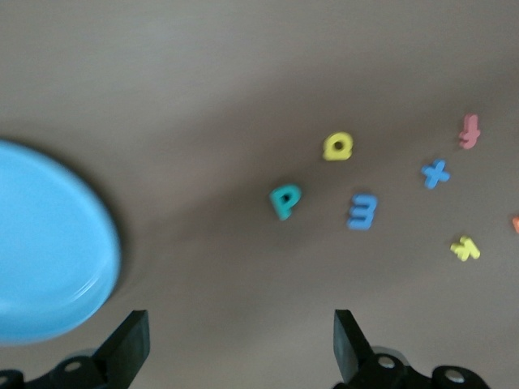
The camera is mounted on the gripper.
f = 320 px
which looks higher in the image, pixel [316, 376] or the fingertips The fingertips
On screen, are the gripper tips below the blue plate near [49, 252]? Yes
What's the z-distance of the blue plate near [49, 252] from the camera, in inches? 11.7 inches
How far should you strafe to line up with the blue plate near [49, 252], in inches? Left: 7.6 inches
